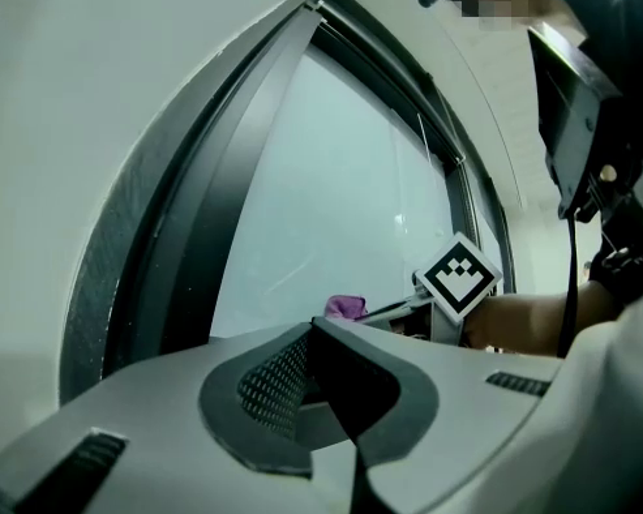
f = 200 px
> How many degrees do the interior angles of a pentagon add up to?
The interior angles of a pentagon add up to 540 degrees.
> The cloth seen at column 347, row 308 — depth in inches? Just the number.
11.4
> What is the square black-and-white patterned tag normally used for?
It is a marker that lets a camera track the position and orientation of whatever it is attached to.
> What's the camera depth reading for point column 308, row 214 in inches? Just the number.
11.8
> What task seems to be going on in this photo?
Someone appears to be wiping a glass panel using hand-held grippers.
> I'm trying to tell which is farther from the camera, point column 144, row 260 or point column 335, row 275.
point column 335, row 275
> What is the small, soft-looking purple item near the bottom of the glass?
It looks like a piece of cloth.
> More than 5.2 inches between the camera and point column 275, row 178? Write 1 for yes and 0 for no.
1
